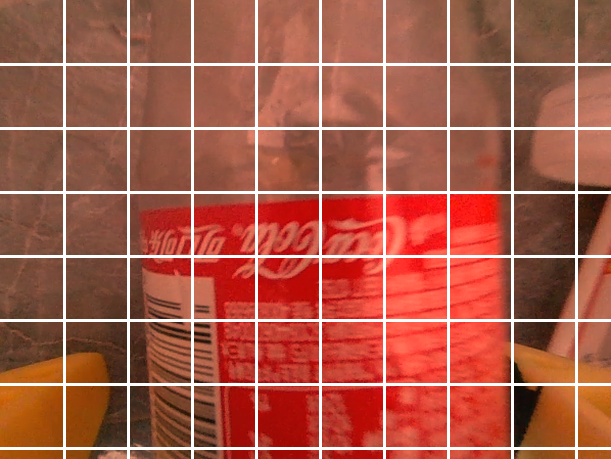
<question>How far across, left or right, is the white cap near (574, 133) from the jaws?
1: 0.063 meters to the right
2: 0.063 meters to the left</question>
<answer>1</answer>
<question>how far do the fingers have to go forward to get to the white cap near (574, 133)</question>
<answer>0.019 meters</answer>
